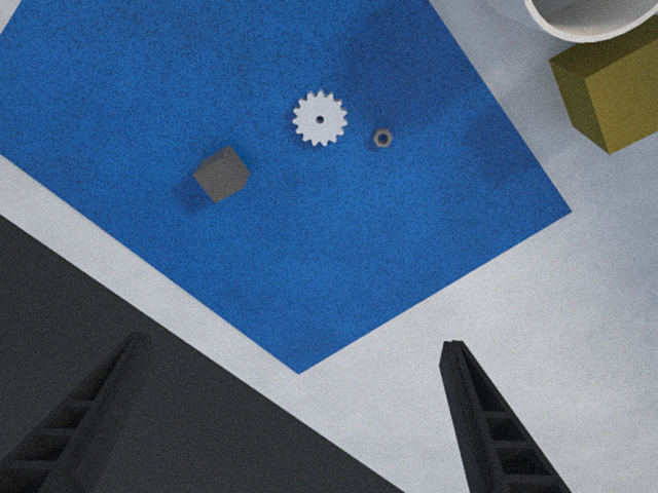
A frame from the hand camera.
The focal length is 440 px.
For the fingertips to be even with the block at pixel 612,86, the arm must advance 195mm.
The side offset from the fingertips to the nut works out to 48mm to the right.
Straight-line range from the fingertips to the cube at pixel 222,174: 243mm.
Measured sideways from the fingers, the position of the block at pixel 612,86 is 176mm to the right.
